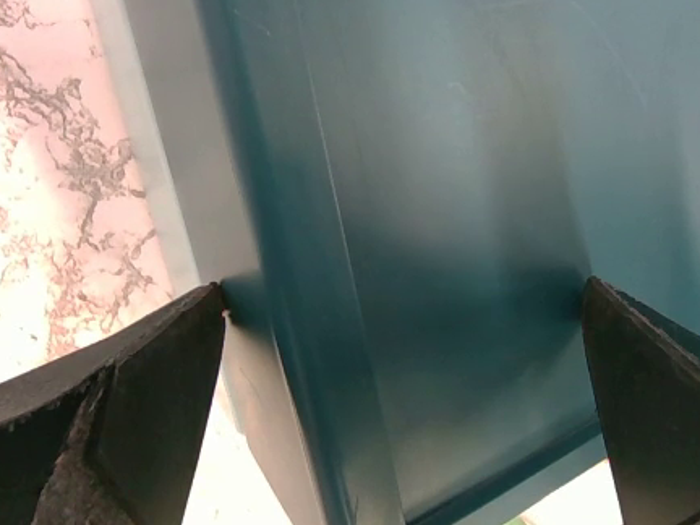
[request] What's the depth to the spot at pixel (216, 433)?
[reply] Approx. 11.3 inches.
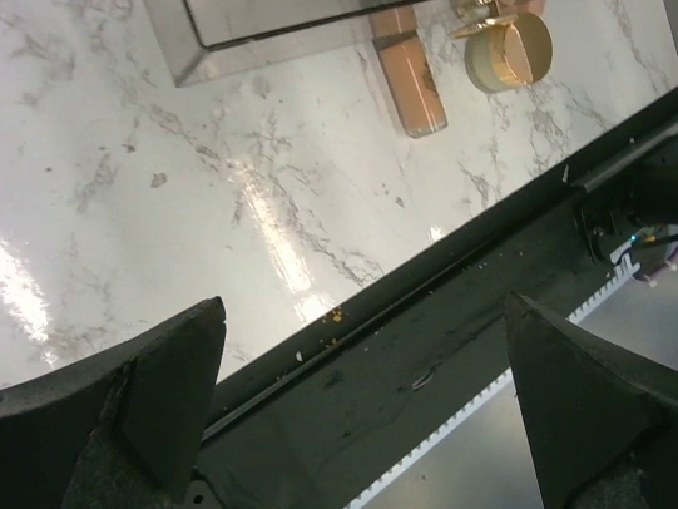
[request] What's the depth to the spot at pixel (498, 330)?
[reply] Approx. 17.8 inches.
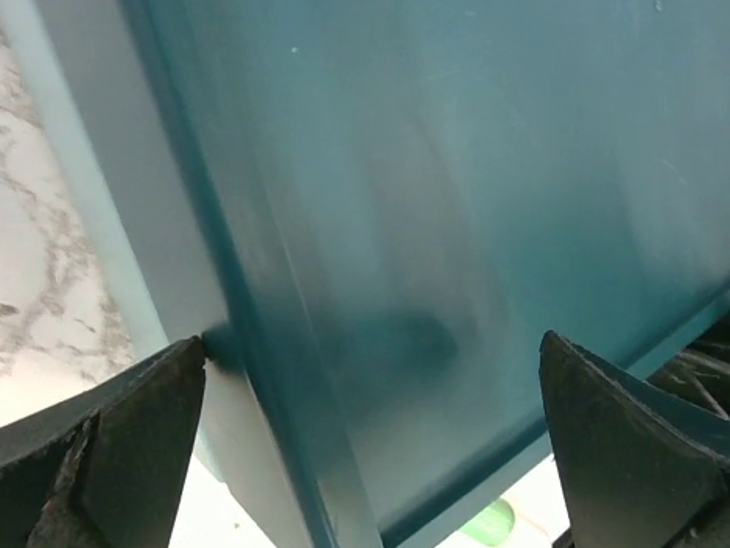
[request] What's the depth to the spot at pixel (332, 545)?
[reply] Approx. 5.4 inches.
